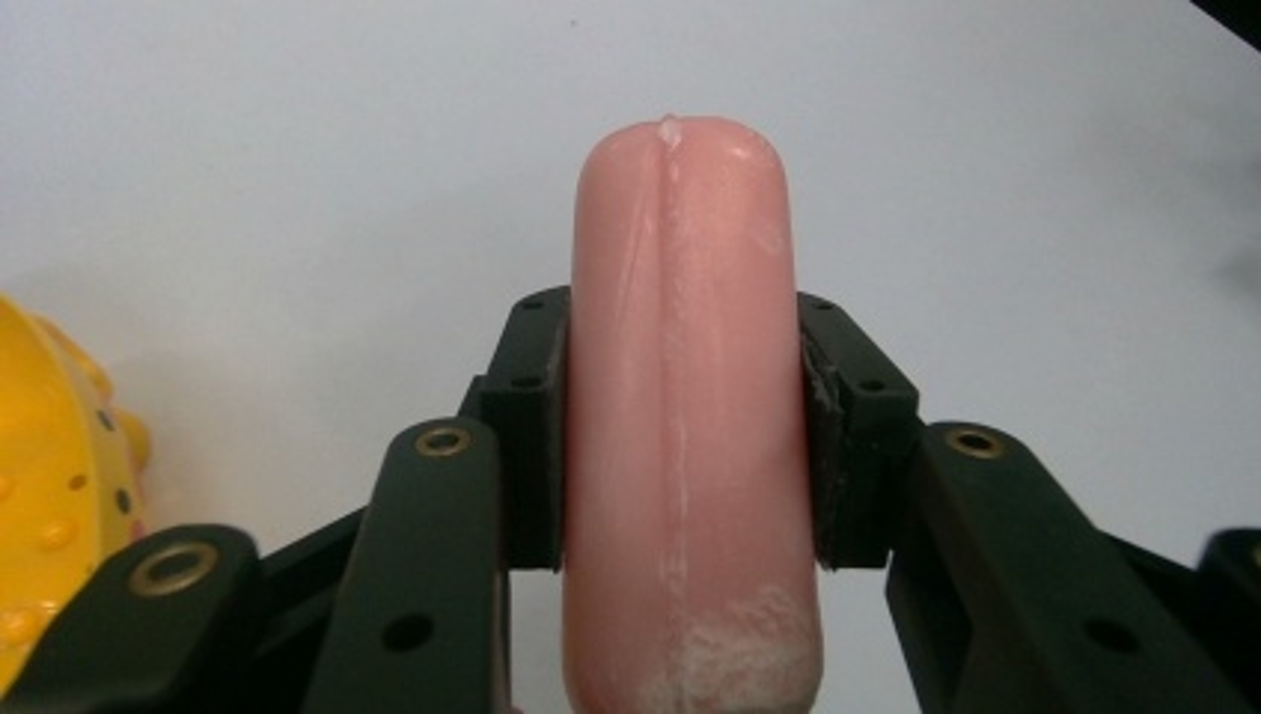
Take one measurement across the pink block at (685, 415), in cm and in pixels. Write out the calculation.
True size ≈ 3.1 cm
Edge pixels: (569, 415), (801, 415)
Size in pixels = 801 - 569 = 232 px
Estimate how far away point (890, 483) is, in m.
0.081
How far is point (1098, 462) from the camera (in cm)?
23.4
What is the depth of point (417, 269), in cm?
23.2
